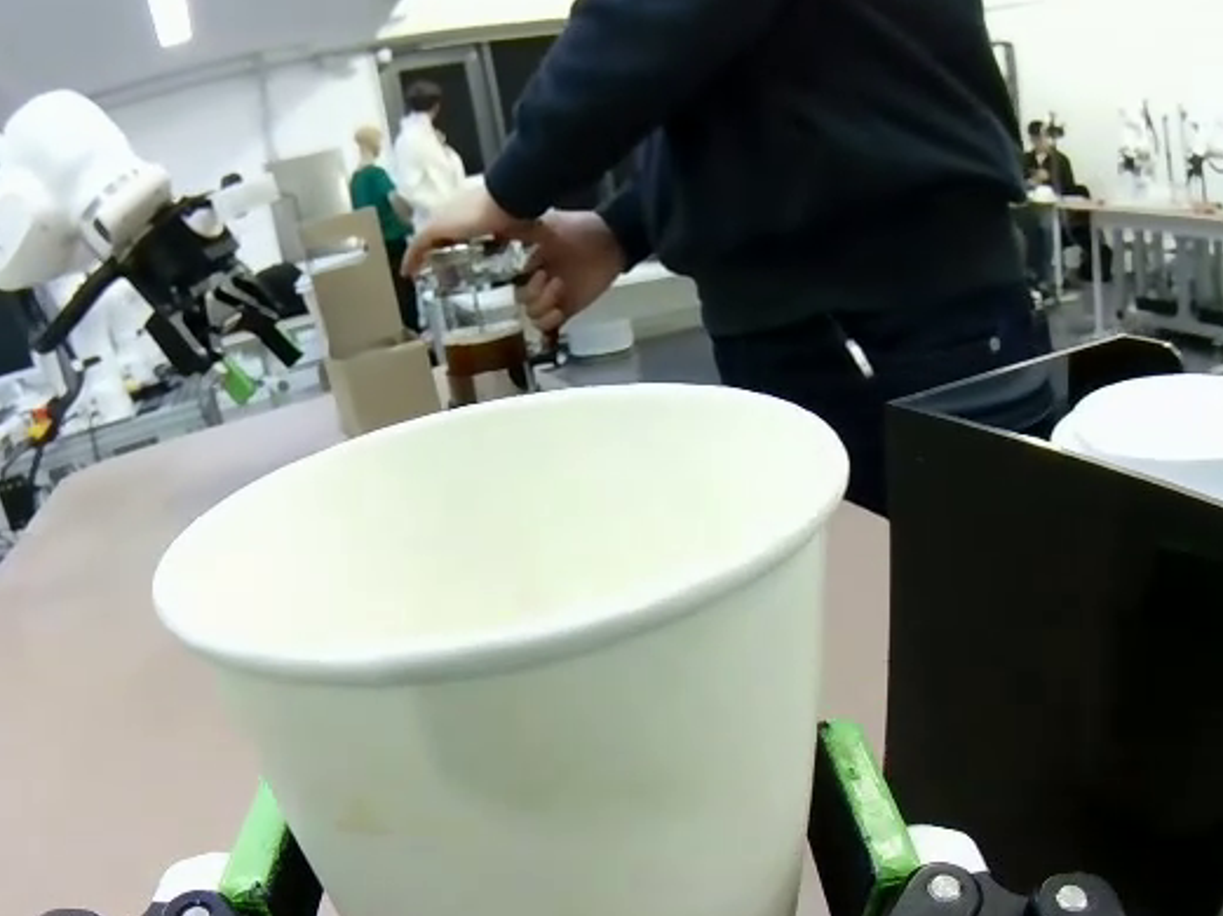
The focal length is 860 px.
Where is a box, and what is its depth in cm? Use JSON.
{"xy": [383, 386], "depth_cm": 77.5}
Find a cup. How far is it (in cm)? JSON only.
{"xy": [534, 745], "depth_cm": 7.1}
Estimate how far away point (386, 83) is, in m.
5.940
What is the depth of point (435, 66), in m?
6.113
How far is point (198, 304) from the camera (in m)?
0.658
